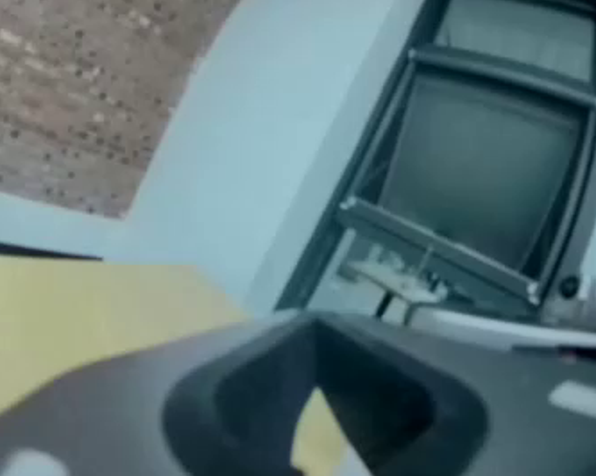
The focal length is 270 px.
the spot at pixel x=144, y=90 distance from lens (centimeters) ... 130.2
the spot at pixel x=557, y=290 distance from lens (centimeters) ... 69.9
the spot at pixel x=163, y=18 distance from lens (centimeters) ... 112.5
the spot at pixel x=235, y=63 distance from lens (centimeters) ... 125.3
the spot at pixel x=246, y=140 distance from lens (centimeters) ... 111.8
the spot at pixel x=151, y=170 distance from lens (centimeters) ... 155.6
